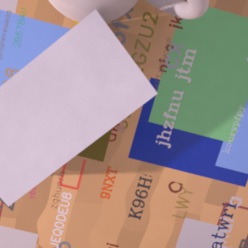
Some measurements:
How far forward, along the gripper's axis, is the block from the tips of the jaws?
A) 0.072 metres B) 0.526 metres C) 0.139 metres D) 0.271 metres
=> A
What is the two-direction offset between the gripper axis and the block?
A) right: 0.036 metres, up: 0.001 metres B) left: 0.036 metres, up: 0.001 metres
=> B
